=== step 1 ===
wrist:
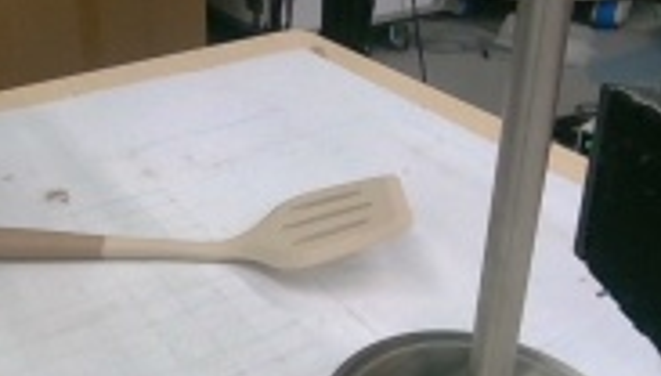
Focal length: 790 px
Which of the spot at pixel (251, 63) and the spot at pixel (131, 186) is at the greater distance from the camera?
spot at pixel (251, 63)
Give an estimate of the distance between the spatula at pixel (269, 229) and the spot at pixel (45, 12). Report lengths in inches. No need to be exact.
69
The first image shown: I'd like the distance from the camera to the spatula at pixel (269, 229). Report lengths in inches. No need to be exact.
20
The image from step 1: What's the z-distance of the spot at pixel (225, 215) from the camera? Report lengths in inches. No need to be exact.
22
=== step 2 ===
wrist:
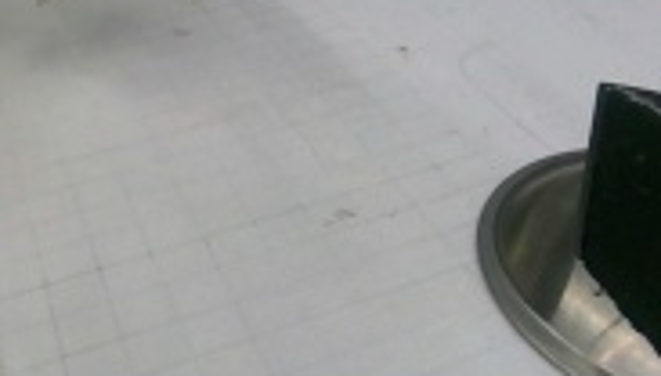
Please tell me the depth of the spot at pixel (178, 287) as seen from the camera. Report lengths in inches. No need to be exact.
13
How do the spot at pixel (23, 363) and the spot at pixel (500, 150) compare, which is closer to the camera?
spot at pixel (23, 363)
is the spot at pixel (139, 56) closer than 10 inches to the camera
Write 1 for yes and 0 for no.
0
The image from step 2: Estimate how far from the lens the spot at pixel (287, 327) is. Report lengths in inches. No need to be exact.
12
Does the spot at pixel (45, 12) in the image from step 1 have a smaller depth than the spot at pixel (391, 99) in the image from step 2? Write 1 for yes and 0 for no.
0
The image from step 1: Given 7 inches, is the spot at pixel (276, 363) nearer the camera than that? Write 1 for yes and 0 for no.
0
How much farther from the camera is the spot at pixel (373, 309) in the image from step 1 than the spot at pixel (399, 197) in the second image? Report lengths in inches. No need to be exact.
4
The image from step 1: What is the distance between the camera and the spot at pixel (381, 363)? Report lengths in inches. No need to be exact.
17
